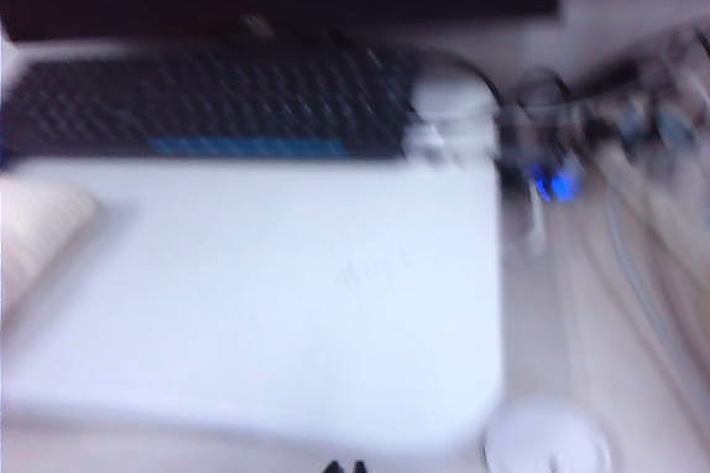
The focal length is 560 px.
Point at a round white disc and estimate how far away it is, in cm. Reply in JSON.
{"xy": [547, 456], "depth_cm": 32.0}
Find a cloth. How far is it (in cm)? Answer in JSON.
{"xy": [37, 245], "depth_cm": 39.5}
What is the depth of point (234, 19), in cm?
52.4
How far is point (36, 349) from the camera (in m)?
0.344
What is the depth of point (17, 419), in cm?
36.9
